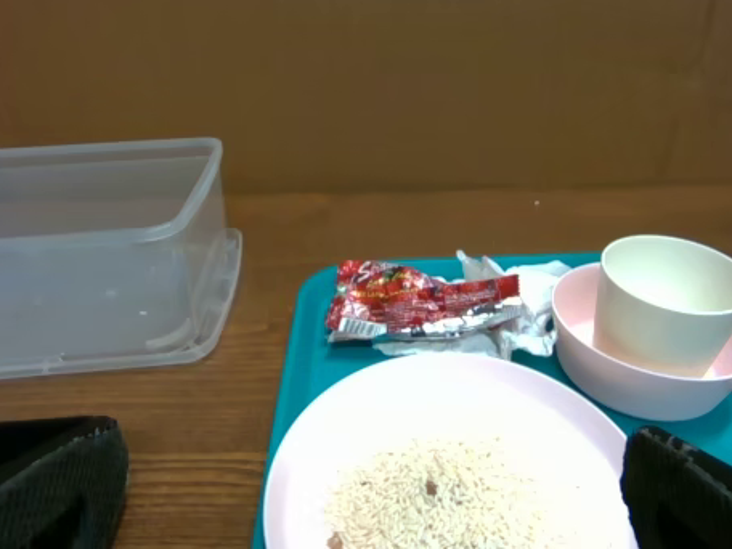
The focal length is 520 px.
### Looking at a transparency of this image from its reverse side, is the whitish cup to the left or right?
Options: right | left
left

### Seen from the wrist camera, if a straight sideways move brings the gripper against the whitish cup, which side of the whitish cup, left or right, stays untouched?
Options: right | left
right

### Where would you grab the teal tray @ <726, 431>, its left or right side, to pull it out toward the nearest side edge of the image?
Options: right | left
right

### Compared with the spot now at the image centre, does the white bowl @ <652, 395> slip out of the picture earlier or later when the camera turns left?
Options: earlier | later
earlier

